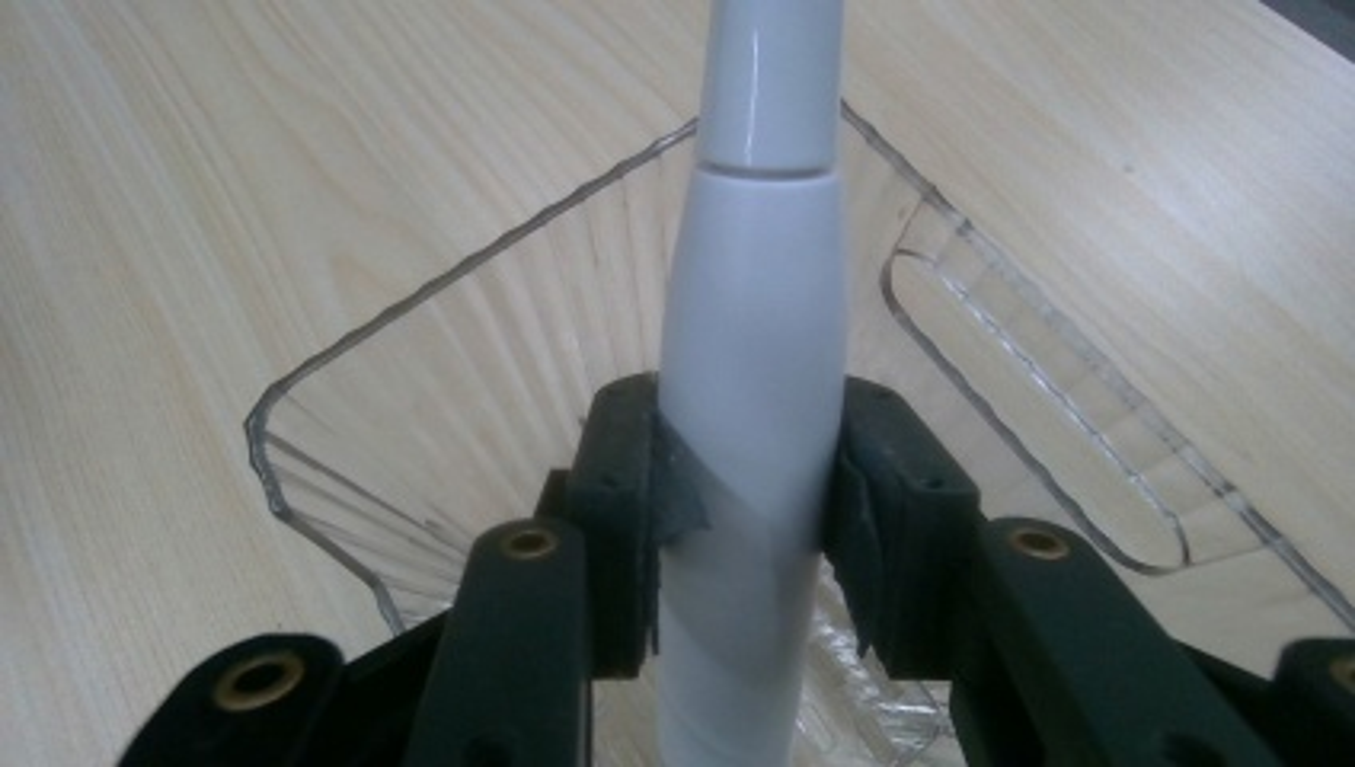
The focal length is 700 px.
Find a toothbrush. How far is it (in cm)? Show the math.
Location: (755, 314)
Opposite edges: (659, 383), (842, 383)
Size in pixels = 842 - 659 = 183 px
True size ≈ 2.3 cm
Distance = focal length × true size / size in pixels = 700 × 2.3 / 183 = 8.8 cm
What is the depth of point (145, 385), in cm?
20.3
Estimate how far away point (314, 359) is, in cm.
20.7
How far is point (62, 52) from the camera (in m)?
0.259
